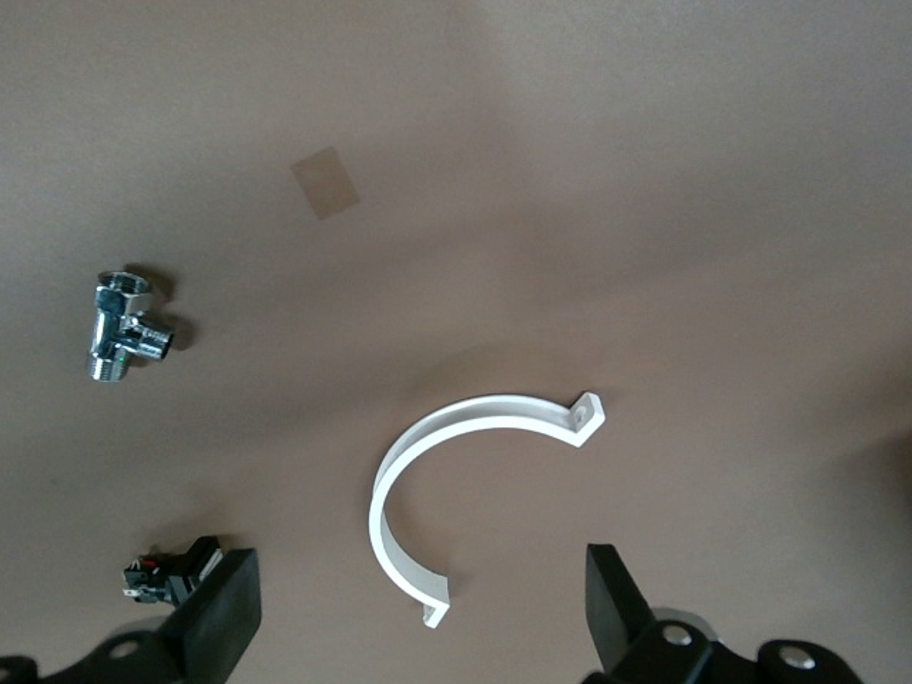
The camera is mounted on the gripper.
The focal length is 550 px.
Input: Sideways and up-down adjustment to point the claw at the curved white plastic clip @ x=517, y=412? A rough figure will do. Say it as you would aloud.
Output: Right four centimetres, up one centimetre.
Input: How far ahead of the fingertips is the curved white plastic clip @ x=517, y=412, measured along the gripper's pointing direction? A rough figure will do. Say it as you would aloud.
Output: Sixteen centimetres.
